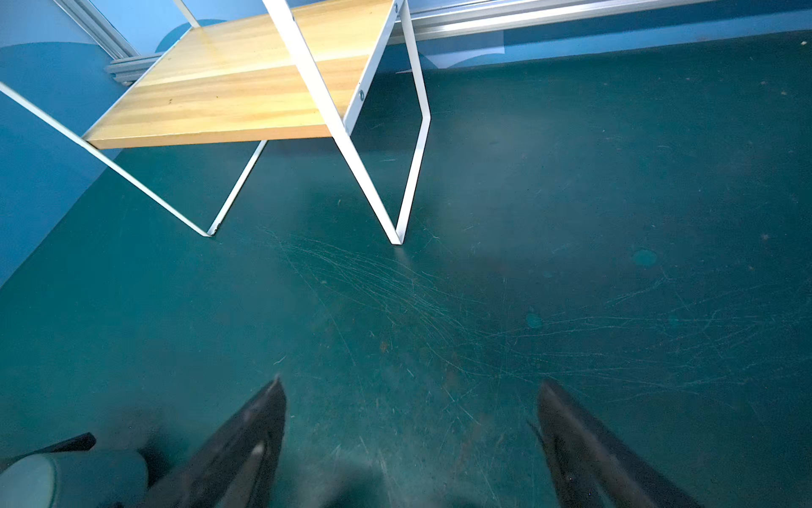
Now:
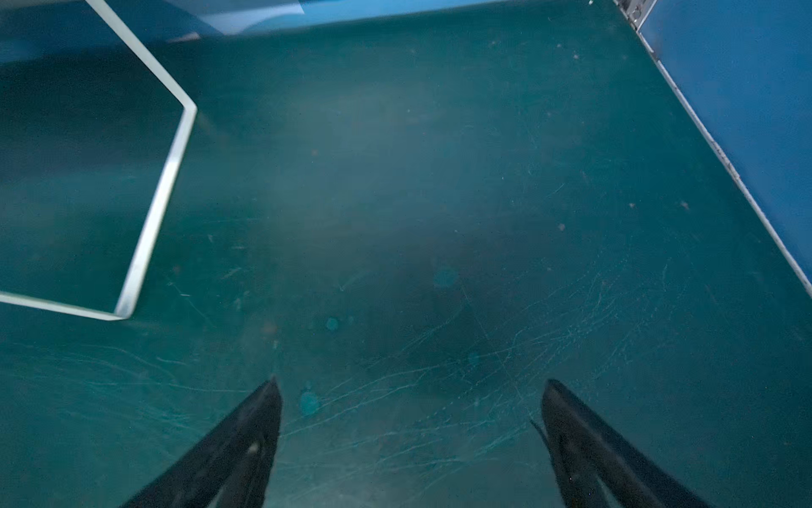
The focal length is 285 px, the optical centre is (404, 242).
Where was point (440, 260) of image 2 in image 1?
[639, 244]
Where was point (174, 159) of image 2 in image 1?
[419, 149]
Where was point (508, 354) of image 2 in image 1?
[707, 323]
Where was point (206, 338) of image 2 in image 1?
[453, 266]
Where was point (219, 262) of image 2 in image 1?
[458, 220]
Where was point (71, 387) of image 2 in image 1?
[370, 278]
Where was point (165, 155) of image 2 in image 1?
[414, 147]
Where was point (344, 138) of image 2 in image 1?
[548, 147]
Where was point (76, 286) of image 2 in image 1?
[365, 221]
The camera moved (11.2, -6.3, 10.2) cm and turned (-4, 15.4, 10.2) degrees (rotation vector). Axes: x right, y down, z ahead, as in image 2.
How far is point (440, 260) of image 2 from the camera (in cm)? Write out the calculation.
Match in image 1: (639, 244)
Lens distortion: small
Without the rotation = (639, 244) rotated by (4, -15.4, -10.2) degrees = (528, 196)
Parallax in x = 528 - 440 = 88 px
Pixels from centre = 528 - 404 = 124 px
Depth = (focal length × move right - pixels from centre × move ahead) / parallax = (285 × 11.2 - 124 × 10.2) / 88 = (3192 - 1264.8) / 88 = 1927.2 / 88 = 21.9 cm
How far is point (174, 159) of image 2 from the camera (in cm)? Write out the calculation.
Match in image 1: (419, 149)
Lens distortion: small
Without the rotation = (419, 149) rotated by (4, -15.4, -10.2) degrees = (321, 129)
Parallax in x = 321 - 174 = 147 px
Pixels from centre = 321 - 404 = -83 px
Depth = (focal length × move right - pixels from centre × move ahead) / parallax = (285 × 11.2 - (-83) × 10.2) / 147 = (3192 - (-846.6)) / 147 = 4038.6 / 147 = 27.5 cm
